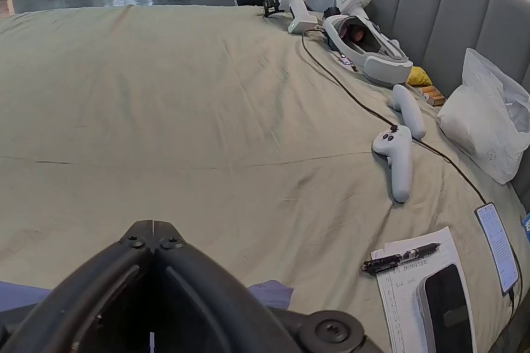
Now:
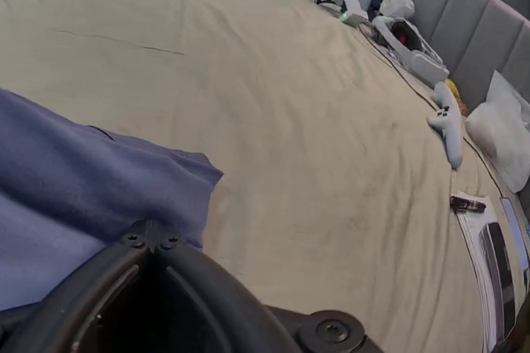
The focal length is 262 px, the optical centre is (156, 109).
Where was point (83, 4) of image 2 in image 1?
[4, 113]
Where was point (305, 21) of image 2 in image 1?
[232, 58]
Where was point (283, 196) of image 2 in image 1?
hidden
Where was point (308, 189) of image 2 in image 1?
hidden
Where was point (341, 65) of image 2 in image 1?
[255, 113]
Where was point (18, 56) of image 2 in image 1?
out of view
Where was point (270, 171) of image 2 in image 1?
hidden
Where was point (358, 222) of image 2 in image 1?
hidden
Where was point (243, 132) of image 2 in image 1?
[93, 240]
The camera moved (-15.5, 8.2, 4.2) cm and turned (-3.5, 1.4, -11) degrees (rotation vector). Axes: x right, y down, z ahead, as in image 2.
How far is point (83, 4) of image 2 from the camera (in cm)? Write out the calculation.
Same point in image 1: (4, 113)
Lens distortion: too large to triangulate
Estimated depth ~ 34.4 cm
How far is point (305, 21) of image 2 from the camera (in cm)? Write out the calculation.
Same point in image 1: (232, 58)
Lens distortion: too large to triangulate
Estimated depth ~ 50.5 cm
